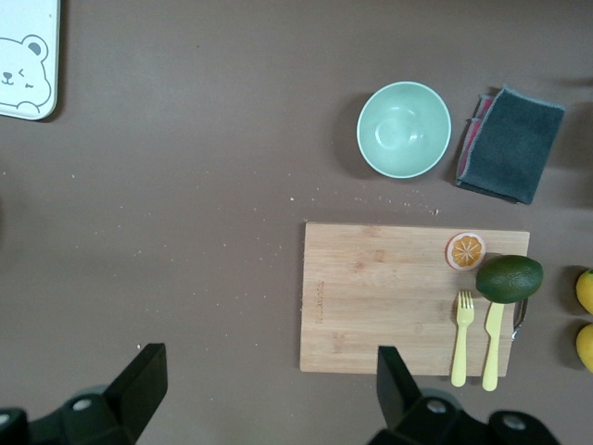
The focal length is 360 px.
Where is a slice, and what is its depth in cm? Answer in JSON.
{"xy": [466, 247], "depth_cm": 52.1}
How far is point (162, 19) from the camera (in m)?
0.48
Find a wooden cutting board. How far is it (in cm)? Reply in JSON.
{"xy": [382, 285], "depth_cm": 53.4}
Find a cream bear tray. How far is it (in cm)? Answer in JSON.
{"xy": [30, 22], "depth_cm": 47.9}
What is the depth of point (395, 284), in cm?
53.4
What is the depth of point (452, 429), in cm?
9.6
